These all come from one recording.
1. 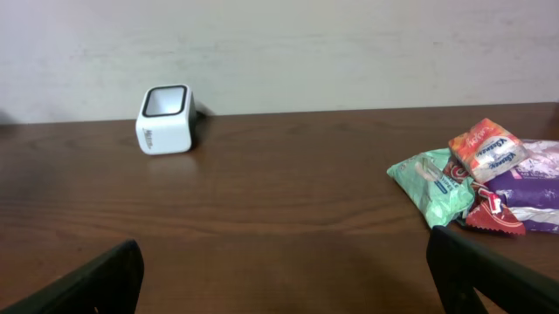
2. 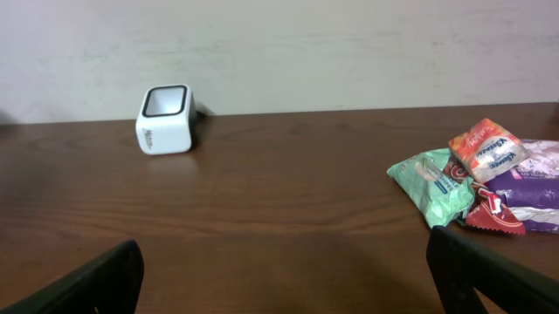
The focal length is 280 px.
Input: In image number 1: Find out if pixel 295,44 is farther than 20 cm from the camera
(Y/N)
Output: Y
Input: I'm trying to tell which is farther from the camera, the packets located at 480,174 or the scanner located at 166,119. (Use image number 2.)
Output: scanner
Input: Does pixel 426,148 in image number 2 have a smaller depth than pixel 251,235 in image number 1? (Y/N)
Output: N
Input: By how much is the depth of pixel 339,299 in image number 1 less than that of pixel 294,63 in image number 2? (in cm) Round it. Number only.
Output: 31
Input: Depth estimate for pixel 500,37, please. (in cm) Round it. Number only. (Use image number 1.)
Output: 52
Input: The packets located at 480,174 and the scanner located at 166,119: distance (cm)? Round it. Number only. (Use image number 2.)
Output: 44
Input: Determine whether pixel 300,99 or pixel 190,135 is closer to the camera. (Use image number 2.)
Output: pixel 190,135
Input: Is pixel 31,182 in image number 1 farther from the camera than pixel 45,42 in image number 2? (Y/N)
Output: N
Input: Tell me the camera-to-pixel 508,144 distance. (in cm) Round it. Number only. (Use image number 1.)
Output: 28
